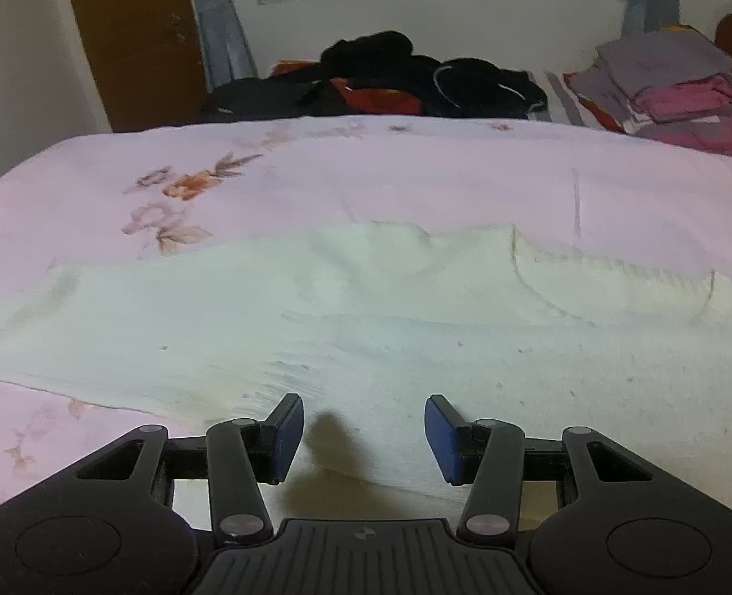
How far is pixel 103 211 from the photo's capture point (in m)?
0.36

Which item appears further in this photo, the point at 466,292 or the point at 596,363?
the point at 466,292

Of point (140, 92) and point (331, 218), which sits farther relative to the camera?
point (140, 92)

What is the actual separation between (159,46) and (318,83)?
140.0cm

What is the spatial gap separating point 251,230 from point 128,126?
8.323 ft

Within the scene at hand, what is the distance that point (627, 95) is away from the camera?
1.02 metres

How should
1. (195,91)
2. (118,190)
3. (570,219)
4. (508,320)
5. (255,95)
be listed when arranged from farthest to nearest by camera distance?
(195,91) → (255,95) → (118,190) → (570,219) → (508,320)

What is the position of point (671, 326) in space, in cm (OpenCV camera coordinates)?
(17.5, 1.6, 19.4)

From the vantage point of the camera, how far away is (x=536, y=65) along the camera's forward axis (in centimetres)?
150.8

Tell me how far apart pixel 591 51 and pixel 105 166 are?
1.83 meters

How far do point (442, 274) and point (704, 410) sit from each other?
0.558 ft

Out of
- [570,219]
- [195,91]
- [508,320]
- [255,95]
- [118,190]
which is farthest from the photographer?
[195,91]

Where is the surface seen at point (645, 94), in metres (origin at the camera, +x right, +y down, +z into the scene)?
(0.834, -0.609, 0.938)

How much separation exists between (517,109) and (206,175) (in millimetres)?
958

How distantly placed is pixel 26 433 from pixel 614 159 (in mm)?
515

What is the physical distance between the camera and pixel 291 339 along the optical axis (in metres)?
0.22

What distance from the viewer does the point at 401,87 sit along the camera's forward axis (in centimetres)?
109.7

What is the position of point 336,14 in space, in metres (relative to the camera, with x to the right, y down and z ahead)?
(-0.129, -1.253, 1.554)

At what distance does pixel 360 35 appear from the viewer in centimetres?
160.0

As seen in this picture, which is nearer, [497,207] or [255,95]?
[497,207]

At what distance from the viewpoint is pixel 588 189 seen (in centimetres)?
29.6

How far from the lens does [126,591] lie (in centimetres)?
3.7

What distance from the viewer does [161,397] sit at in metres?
0.20
